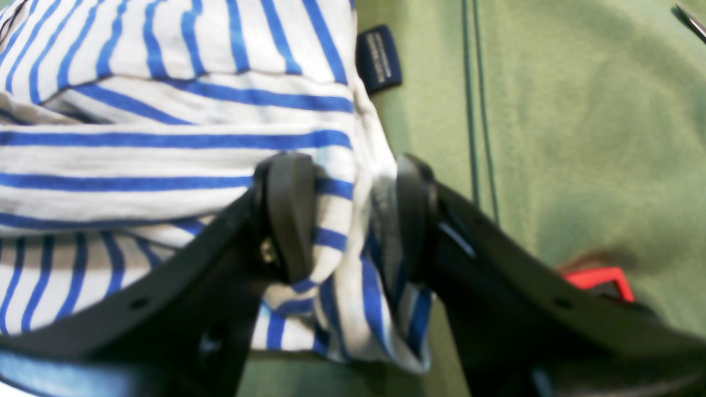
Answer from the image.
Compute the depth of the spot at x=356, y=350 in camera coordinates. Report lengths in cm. I'd say 10.2 cm.
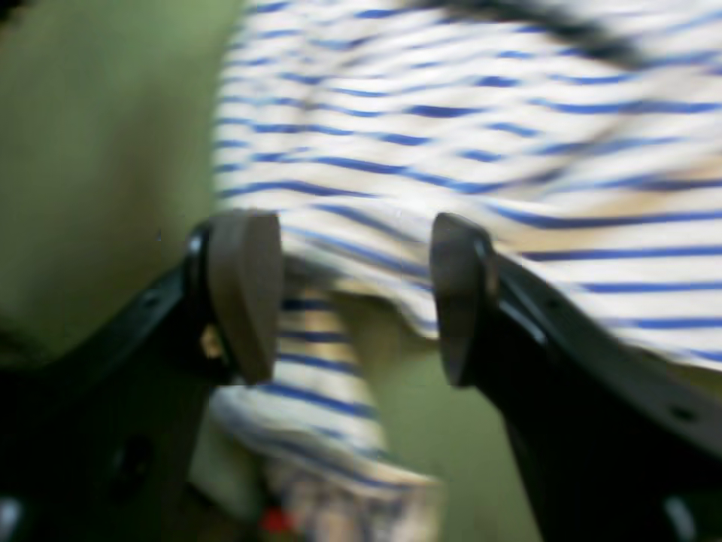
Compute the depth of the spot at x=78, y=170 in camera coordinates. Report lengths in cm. I'd say 31.0 cm.
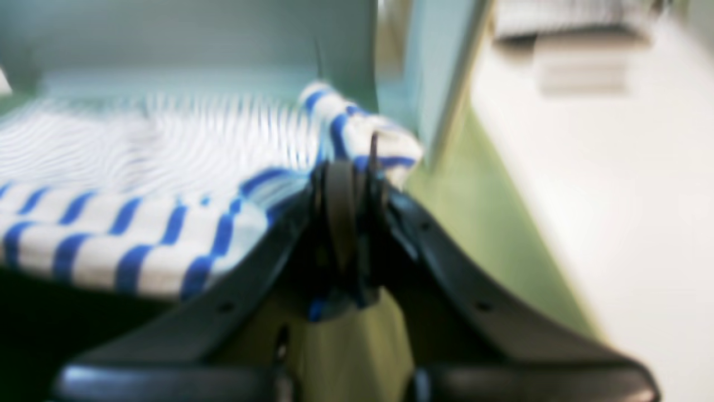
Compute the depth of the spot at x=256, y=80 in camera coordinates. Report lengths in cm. I'd say 58.3 cm.
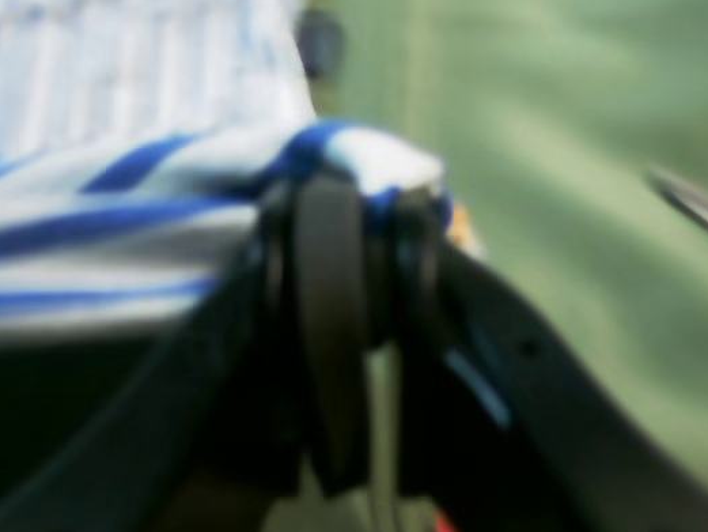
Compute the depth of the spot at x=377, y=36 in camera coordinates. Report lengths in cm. I'd say 31.8 cm.
